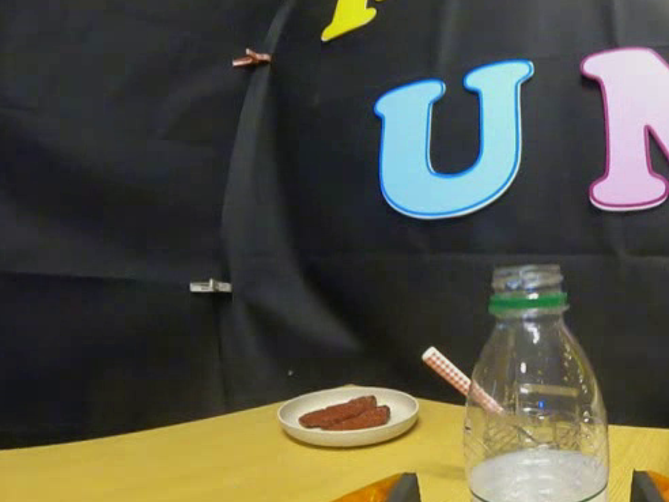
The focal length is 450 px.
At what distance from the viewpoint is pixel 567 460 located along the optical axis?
4.76 inches

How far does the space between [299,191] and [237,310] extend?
0.411 m

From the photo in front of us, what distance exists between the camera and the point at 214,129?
128.8 cm

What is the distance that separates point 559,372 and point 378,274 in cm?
72.1

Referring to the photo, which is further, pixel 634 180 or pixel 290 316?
pixel 290 316

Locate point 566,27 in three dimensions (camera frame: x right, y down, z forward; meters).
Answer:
(0.338, -0.456, 0.603)

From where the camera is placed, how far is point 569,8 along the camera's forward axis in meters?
0.603

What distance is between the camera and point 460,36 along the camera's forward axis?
0.775m

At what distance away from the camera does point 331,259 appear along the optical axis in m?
0.965

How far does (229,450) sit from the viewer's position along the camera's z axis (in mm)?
522

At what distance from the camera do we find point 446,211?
741 millimetres

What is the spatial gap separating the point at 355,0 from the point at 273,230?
0.749 m

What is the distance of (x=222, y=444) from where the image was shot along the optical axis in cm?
55.0

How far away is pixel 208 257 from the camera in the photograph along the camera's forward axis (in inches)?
49.31

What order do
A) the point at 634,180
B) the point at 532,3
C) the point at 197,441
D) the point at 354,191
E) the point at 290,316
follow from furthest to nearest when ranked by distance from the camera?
1. the point at 290,316
2. the point at 354,191
3. the point at 532,3
4. the point at 197,441
5. the point at 634,180

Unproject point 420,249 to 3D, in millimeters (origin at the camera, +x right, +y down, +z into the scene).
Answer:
(152, -3, 781)

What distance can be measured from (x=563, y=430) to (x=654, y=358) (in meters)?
0.471

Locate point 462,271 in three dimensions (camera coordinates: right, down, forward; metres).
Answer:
(0.209, 0.038, 0.706)

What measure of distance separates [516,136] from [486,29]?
0.966 feet

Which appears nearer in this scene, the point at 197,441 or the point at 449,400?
the point at 197,441

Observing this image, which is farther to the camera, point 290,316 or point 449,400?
point 290,316

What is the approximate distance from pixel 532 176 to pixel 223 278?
0.918 meters

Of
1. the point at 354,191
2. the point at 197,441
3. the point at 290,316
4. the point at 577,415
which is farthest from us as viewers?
the point at 290,316
